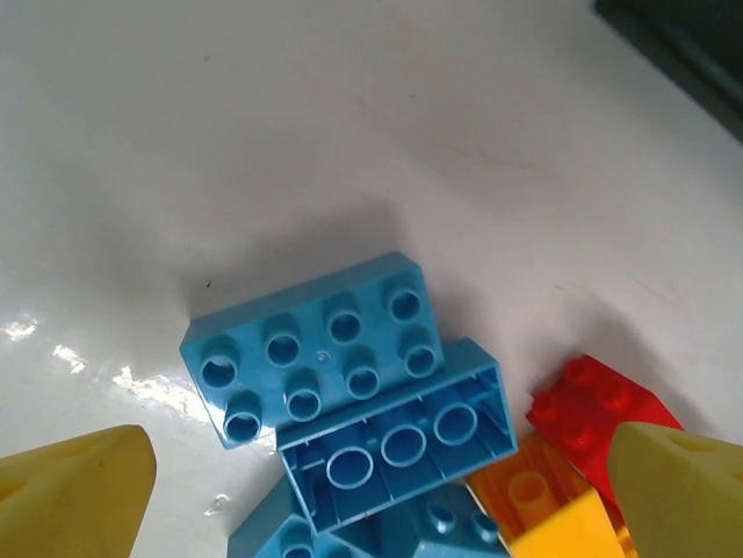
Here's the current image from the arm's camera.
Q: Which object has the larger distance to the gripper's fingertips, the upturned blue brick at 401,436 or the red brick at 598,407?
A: red brick
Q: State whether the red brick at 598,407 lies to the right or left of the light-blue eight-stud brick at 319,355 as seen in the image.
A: right
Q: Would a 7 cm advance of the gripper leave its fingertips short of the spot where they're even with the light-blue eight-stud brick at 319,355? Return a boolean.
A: False
